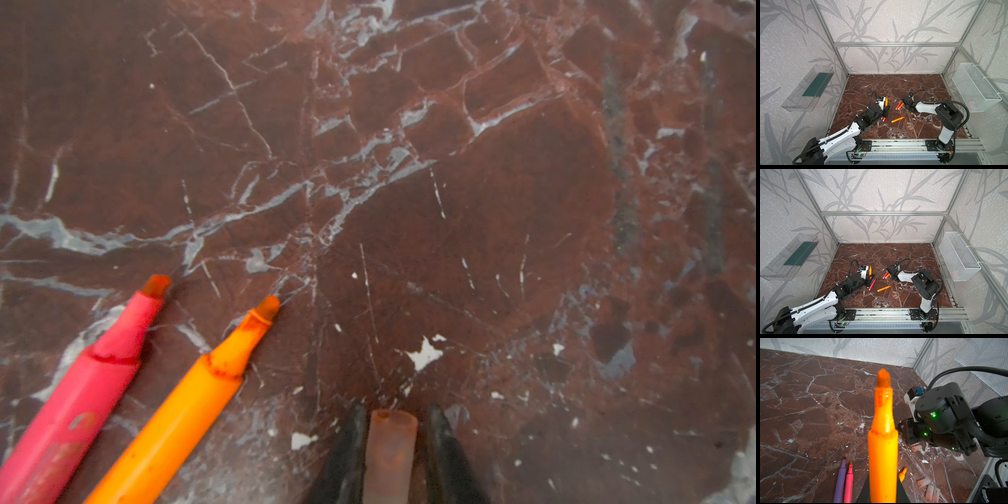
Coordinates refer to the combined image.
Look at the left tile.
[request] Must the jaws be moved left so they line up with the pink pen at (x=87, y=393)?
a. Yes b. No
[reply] a
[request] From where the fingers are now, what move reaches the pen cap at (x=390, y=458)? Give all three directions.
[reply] 0.0 in to the right, 0.4 in down and 0.3 in back
